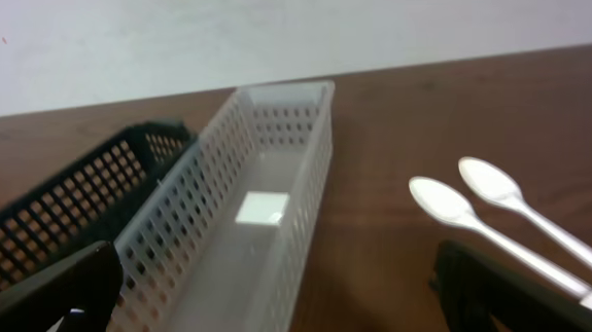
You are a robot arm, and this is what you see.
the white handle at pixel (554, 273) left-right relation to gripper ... right
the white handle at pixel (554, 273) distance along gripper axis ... 11 cm
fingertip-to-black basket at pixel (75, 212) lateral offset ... left: 23 cm
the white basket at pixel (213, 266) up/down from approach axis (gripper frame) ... down: 17 cm
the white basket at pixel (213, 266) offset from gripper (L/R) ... left: 6 cm
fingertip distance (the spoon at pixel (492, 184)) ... 31 cm
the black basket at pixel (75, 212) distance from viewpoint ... 38 cm
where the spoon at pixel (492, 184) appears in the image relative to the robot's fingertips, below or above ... above
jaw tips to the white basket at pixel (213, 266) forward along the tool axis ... 17 cm
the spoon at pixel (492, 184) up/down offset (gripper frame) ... down: 9 cm
